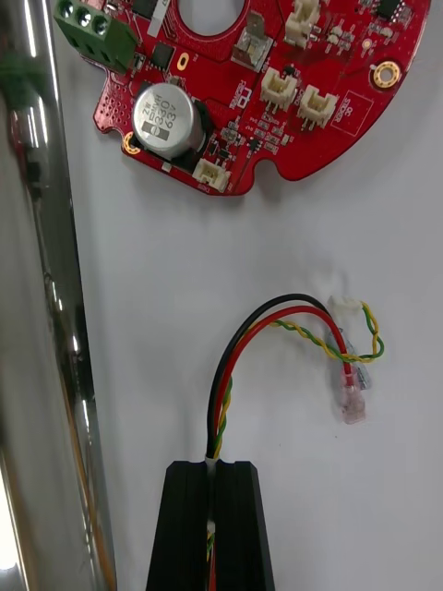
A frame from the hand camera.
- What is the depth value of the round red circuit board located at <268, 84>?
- Depth: 8.9 cm.
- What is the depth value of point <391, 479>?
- Depth: 13.1 cm.
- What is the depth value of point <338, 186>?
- Depth: 11.1 cm.
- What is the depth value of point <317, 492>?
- Depth: 13.3 cm.
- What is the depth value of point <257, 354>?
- Depth: 12.2 cm.
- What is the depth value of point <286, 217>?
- Depth: 11.3 cm.
